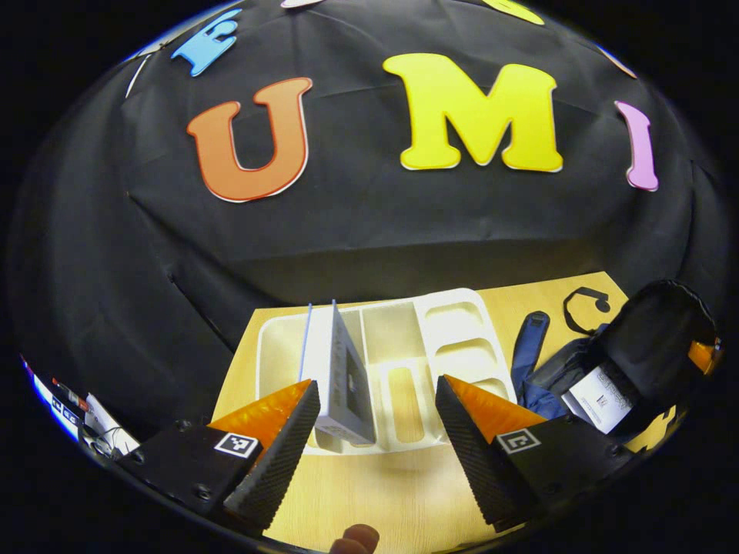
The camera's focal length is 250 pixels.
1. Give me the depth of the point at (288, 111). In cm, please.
Approx. 32.2 cm.
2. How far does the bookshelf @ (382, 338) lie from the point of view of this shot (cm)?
Approx. 40.7 cm.
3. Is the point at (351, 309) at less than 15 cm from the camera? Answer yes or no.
No.
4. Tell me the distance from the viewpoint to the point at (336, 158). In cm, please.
Approx. 38.7 cm.
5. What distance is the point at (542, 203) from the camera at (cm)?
Approx. 39.6 cm.
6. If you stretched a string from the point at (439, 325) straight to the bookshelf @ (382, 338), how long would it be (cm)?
Approx. 12.5 cm.
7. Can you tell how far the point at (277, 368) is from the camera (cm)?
Approx. 36.4 cm.
